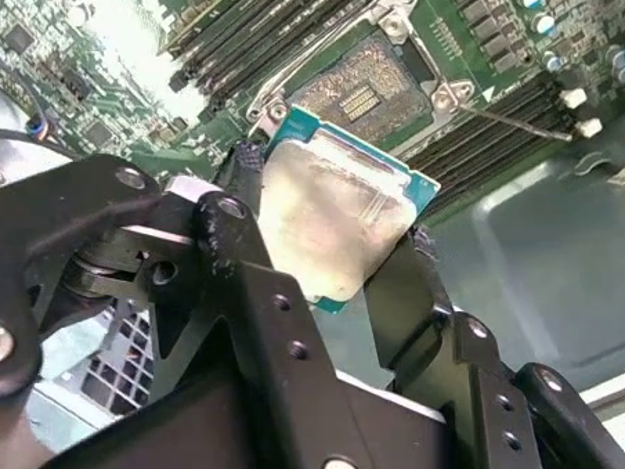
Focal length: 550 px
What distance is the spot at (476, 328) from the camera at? 120 mm
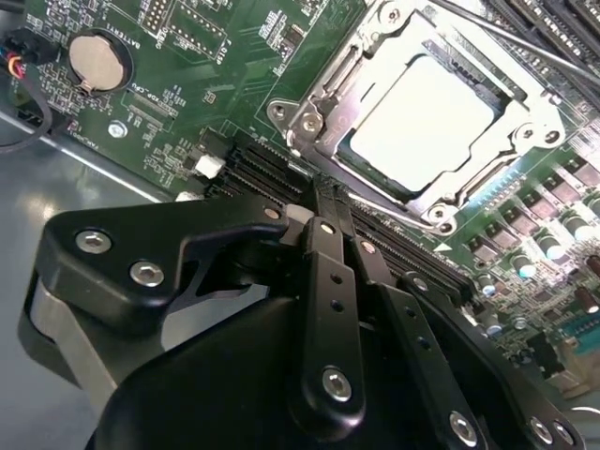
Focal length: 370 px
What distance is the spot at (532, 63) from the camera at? 131 mm
